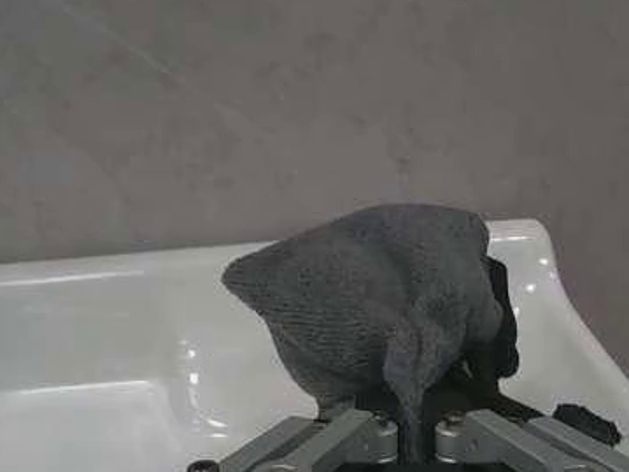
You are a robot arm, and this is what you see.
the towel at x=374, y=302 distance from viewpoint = 193 mm
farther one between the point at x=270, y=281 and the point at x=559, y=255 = the point at x=559, y=255
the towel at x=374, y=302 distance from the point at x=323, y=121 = 205 mm
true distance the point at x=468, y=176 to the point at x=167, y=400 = 214 mm
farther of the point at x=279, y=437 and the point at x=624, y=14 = the point at x=624, y=14
